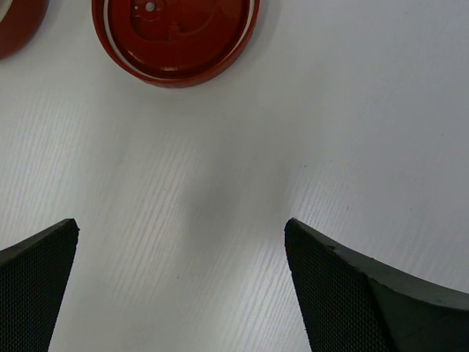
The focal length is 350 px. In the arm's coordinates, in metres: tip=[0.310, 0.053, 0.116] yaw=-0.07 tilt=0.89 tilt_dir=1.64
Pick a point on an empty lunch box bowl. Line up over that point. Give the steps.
Empty lunch box bowl: at (11, 18)
Spot straight below the gripper: (203, 208)
Error right in the image ~ -0.133 m
Error up in the image ~ 0.132 m
Image right, in the arm's axes = (cos(yaw), sin(yaw)) = (cos(-0.07), sin(-0.07)) = (0.998, -0.070)
Image up, in the arm's axes = (-sin(yaw), cos(yaw)) = (0.070, 0.998)
Move = error right * image right + error up * image up = -0.133 * (0.998, -0.070) + 0.132 * (0.070, 0.998) = (-0.123, 0.141) m
Target = tip + move = (0.310, 0.053) + (-0.123, 0.141) = (0.187, 0.194) m
Distance to move = sqrt((-0.123)**2 + 0.141**2) = 0.187 m
Lined up before the move (within 0.02 m)? 0.187 >= 0.02, so no
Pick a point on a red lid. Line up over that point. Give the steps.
Red lid: at (174, 18)
Spot straight below the gripper: (203, 208)
Error right in the image ~ -0.022 m
Error up in the image ~ 0.136 m
Image right, in the arm's axes = (cos(yaw), sin(yaw)) = (cos(-0.07), sin(-0.07)) = (0.998, -0.070)
Image up, in the arm's axes = (-sin(yaw), cos(yaw)) = (0.070, 0.998)
Move = error right * image right + error up * image up = -0.022 * (0.998, -0.070) + 0.136 * (0.070, 0.998) = (-0.012, 0.137) m
Target = tip + move = (0.310, 0.053) + (-0.012, 0.137) = (0.298, 0.190) m
Distance to move = sqrt((-0.012)**2 + 0.137**2) = 0.138 m
Lined up before the move (within 0.02 m)? 0.138 >= 0.02, so no
